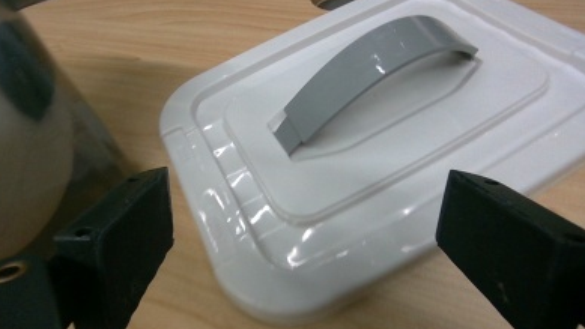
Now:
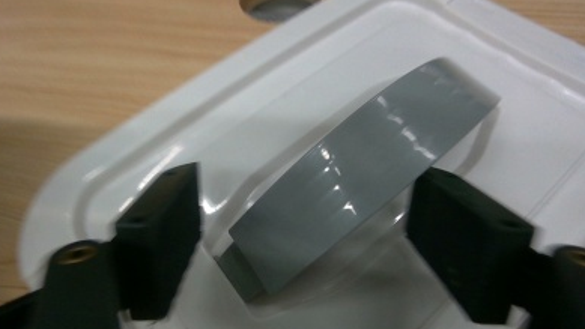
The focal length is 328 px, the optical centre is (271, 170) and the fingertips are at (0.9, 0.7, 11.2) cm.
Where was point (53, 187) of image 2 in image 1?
[179, 91]
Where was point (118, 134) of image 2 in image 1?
[220, 66]
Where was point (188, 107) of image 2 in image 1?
[266, 54]
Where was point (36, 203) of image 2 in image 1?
[170, 100]
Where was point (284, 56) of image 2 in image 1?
[336, 30]
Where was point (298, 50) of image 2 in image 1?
[346, 26]
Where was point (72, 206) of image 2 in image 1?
[191, 103]
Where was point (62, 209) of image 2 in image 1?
[185, 104]
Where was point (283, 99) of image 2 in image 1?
[330, 52]
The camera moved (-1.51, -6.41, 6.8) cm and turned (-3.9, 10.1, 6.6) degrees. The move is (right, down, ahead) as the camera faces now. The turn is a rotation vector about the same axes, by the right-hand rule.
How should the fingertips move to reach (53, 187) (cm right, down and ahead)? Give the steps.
In image 1: (179, 91)
Lens distortion: small
Corrected for the turn = (179, 91) rotated by (3.9, -10.1, -6.6) degrees = (99, 76)
Shift in y = 76 - 187 = -111 px
Pixels from centre = 76 - 170 = -94 px
Depth = (focal length * move down - pixels from centre * move ahead) / shift = (328 * (-6.41) - (-94) * 6.8) / (-111) = (-2102.48 - (-639.2)) / (-111) = -1463.28 / (-111) = 13.2 cm
Right of the camera = (x - centre x) * depth / focal length = (53 - 271) * 13.2 / 328 = -8.8 cm
Down from the camera = (y - centre y) * depth / focal length = (187 - 170) * 13.2 / 328 = 0.7 cm
From the fingertips = (right, down, depth) - fingertips = (-8.8, 0.7, 13.2) - (0.9, 0.7, 11.2) = (-9.7, 0.0, 2.0) cm
Between the fingers? no
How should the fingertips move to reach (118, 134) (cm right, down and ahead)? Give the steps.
In image 1: (220, 66)
Lens distortion: small
Corrected for the turn = (220, 66) rotated by (3.9, -10.1, -6.6) degrees = (142, 46)
Shift in y = 46 - 134 = -88 px
Pixels from centre = 46 - 170 = -124 px
Depth = (focal length * move down - pixels from centre * move ahead) / shift = (328 * (-6.41) - (-124) * 6.8) / (-88) = (-2102.48 - (-843.2)) / (-88) = -1259.28 / (-88) = 14.3 cm
Right of the camera = (x - centre x) * depth / focal length = (118 - 271) * 14.3 / 328 = -6.7 cm
Down from the camera = (y - centre y) * depth / focal length = (134 - 170) * 14.3 / 328 = -1.6 cm
From the fingertips = (right, down, depth) - fingertips = (-6.7, -1.6, 14.3) - (0.9, 0.7, 11.2) = (-7.6, -2.3, 3.1) cm
Between the fingers? no
